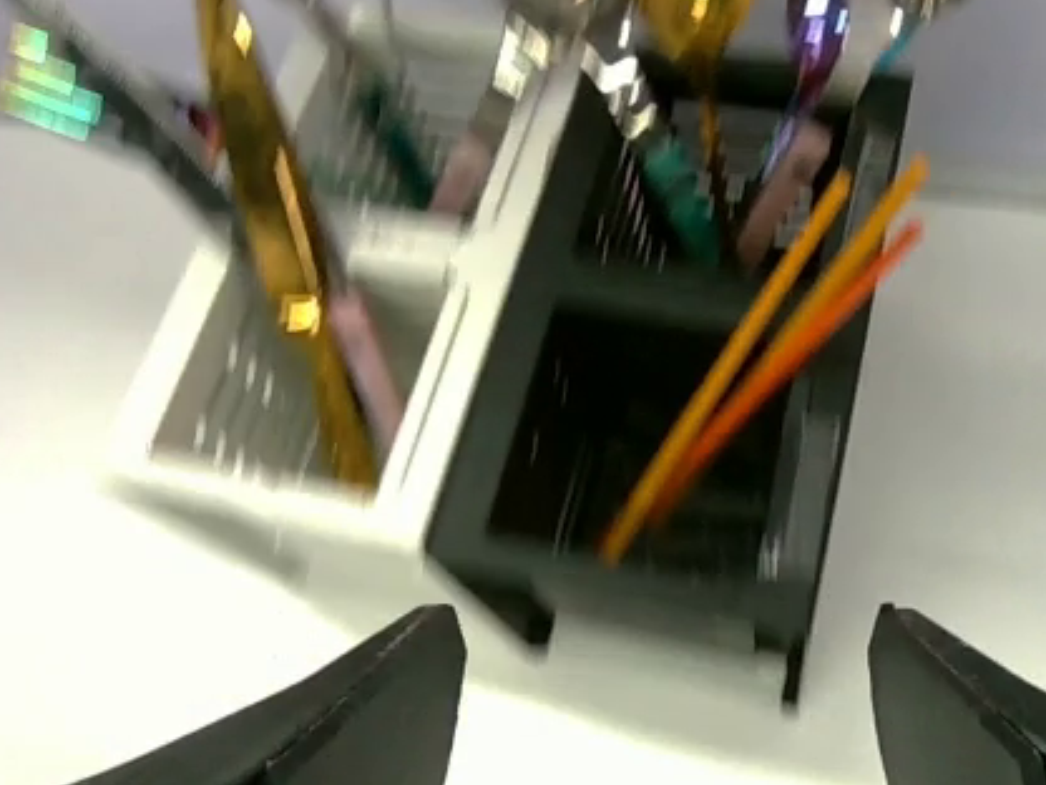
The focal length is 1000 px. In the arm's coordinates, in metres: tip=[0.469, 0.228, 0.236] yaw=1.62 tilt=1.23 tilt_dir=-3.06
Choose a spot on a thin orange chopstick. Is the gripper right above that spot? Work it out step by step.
Thin orange chopstick: at (800, 343)
Going straight down, the gripper lands at: (728, 777)
Error right in the image ≈ 0.028 m
Error up in the image ≈ 0.099 m
Image right, in the arm's axes = (cos(yaw), sin(yaw)) = (cos(1.62), sin(1.62)) = (-0.049, 0.999)
Image up, in the arm's axes = (-sin(yaw), cos(yaw)) = (-0.999, -0.049)
Move = error right × image right + error up × image up = 0.028 × (-0.049, 0.999) + 0.099 × (-0.999, -0.049) = (-0.100, 0.023) m
Target = tip + move = (0.469, 0.228) + (-0.100, 0.023) = (0.369, 0.251) m
Length of the move = √((-0.100)² + 0.023²) = 0.103 m
Lined up (within 0.02 m)? 0.103 ≥ 0.02, so no
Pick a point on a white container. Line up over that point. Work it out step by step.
White container: at (212, 449)
Going straight down, the gripper lands at: (728, 777)
Error right in the image ≈ -0.159 m
Error up in the image ≈ 0.093 m
Image right, in the arm's axes = (cos(yaw), sin(yaw)) = (cos(1.62), sin(1.62)) = (-0.049, 0.999)
Image up, in the arm's axes = (-sin(yaw), cos(yaw)) = (-0.999, -0.049)
Move = error right × image right + error up × image up = -0.159 × (-0.049, 0.999) + 0.093 × (-0.999, -0.049) = (-0.085, -0.163) m
Target = tip + move = (0.469, 0.228) + (-0.085, -0.163) = (0.384, 0.065) m
Length of the move = √((-0.085)² + (-0.163)²) = 0.184 m
Lined up before moving (within 0.02 m)? 0.184 ≥ 0.02, so no
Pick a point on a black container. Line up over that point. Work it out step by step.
Black container: at (614, 328)
Going straight down, the gripper lands at: (728, 777)
Error right in the image ≈ -0.026 m
Error up in the image ≈ 0.120 m
Image right, in the arm's axes = (cos(yaw), sin(yaw)) = (cos(1.62), sin(1.62)) = (-0.049, 0.999)
Image up, in the arm's axes = (-sin(yaw), cos(yaw)) = (-0.999, -0.049)
Move = error right × image right + error up × image up = -0.026 × (-0.049, 0.999) + 0.120 × (-0.999, -0.049) = (-0.119, -0.032) m
Target = tip + move = (0.469, 0.228) + (-0.119, -0.032) = (0.350, 0.196) m
Length of the move = √((-0.119)² + (-0.032)²) = 0.123 m
Lined up before moving (within 0.02 m)? 0.123 ≥ 0.02, so no
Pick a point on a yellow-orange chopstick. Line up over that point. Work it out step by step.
Yellow-orange chopstick: at (627, 524)
Going straight down, the gripper lands at: (728, 777)
Error right in the image ≈ -0.028 m
Error up in the image ≈ 0.074 m
Image right, in the arm's axes = (cos(yaw), sin(yaw)) = (cos(1.62), sin(1.62)) = (-0.049, 0.999)
Image up, in the arm's axes = (-sin(yaw), cos(yaw)) = (-0.999, -0.049)
Move = error right × image right + error up × image up = -0.028 × (-0.049, 0.999) + 0.074 × (-0.999, -0.049) = (-0.073, -0.032) m
Target = tip + move = (0.469, 0.228) + (-0.073, -0.032) = (0.396, 0.196) m
Length of the move = √((-0.073)² + (-0.032)²) = 0.080 m
Lined up before moving (within 0.02 m)? 0.080 ≥ 0.02, so no
